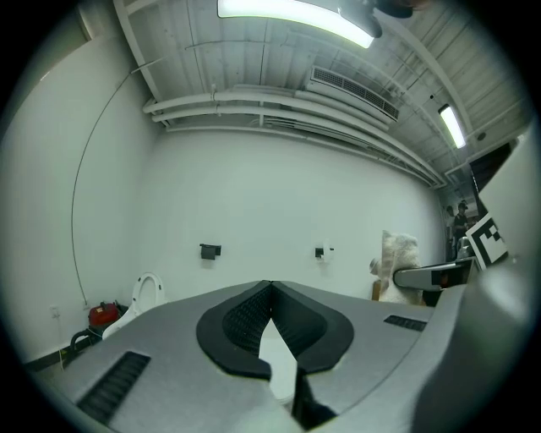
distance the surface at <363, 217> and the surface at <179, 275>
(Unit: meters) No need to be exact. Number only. 2.4
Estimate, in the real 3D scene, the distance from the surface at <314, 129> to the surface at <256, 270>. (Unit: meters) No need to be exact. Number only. 2.0
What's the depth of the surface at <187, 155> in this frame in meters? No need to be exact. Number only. 1.4
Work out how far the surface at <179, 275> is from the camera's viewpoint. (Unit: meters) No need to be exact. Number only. 1.1
